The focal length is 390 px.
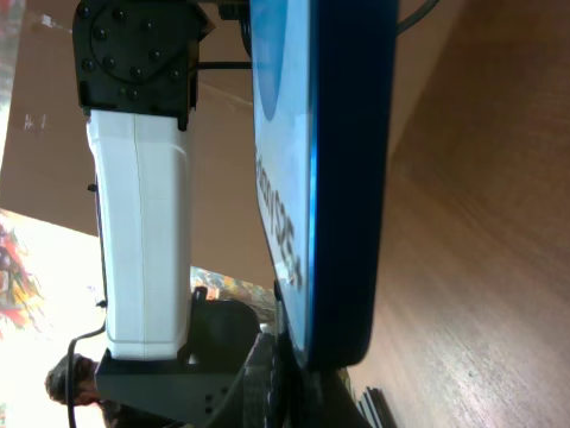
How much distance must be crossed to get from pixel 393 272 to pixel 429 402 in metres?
0.24

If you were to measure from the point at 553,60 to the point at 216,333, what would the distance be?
54.9 cm

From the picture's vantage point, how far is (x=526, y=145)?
1.653ft

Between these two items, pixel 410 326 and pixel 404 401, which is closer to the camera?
pixel 404 401

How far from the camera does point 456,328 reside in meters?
0.52

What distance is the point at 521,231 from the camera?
46.8cm

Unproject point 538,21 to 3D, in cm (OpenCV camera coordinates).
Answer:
(37.6, -28.4, 55.2)

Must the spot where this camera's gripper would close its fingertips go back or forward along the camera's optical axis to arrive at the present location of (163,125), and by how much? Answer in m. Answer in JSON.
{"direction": "forward", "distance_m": 0.147}

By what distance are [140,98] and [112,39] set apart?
34 mm

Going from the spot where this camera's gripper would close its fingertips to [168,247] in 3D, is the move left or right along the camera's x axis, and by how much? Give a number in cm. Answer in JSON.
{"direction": "left", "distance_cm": 8.5}

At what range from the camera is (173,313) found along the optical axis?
11.50 inches

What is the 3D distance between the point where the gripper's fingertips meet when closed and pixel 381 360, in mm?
635

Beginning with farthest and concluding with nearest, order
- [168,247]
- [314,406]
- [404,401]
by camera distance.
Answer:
[404,401], [168,247], [314,406]

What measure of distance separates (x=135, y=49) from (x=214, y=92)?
0.75 m

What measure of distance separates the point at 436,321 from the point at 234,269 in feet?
1.98

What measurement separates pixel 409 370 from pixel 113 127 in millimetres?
547

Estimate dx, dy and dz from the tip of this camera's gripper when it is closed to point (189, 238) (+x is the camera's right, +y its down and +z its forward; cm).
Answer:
(-7.3, -1.7, 19.3)

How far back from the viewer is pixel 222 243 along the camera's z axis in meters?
1.03

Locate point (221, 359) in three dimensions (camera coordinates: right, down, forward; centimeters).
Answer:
(-5.0, 11.5, 30.6)

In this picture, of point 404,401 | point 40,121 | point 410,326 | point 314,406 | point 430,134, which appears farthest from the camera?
point 40,121

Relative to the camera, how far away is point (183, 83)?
0.748 feet

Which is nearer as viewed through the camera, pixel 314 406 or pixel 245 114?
pixel 314 406

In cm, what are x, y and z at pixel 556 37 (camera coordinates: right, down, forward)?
(37.1, -24.1, 50.9)

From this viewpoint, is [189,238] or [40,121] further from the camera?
[40,121]

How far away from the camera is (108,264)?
0.28 meters

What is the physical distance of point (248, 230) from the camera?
102.3 cm

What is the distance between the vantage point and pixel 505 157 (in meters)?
0.54
